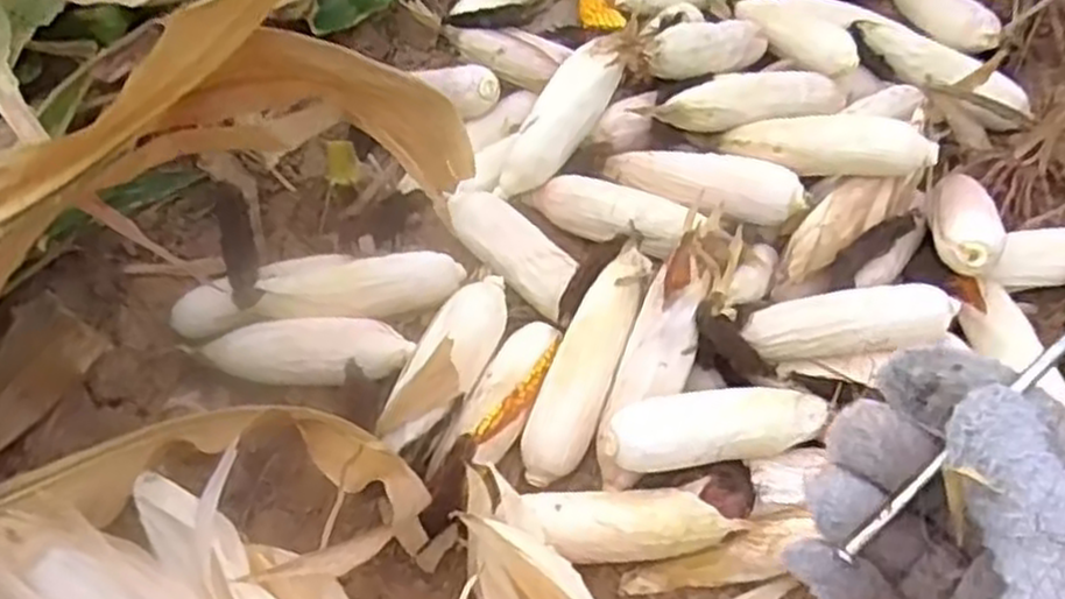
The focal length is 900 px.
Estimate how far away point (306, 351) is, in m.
0.83
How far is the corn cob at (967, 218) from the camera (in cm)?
84.8
